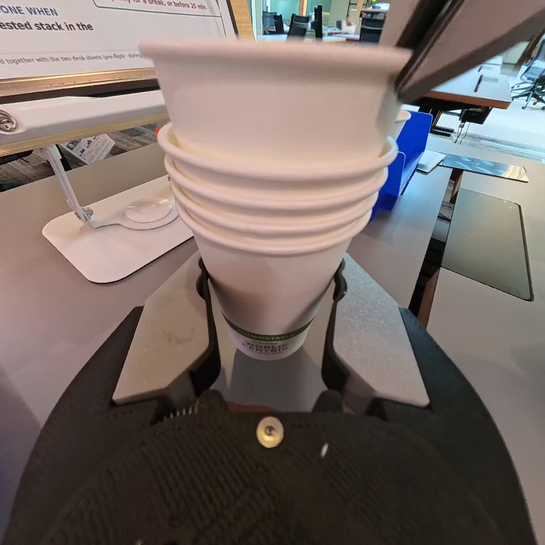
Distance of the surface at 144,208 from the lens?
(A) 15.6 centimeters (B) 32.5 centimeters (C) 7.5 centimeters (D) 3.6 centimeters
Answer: B
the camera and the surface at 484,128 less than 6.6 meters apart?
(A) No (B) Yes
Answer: B
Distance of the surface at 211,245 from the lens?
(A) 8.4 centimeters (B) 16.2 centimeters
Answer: A
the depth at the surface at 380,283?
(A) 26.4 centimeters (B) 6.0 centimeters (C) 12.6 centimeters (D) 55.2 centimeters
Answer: A
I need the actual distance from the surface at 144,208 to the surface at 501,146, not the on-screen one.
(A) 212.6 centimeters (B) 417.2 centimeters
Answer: B
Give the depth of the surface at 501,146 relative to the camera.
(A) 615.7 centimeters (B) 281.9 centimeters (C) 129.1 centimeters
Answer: B
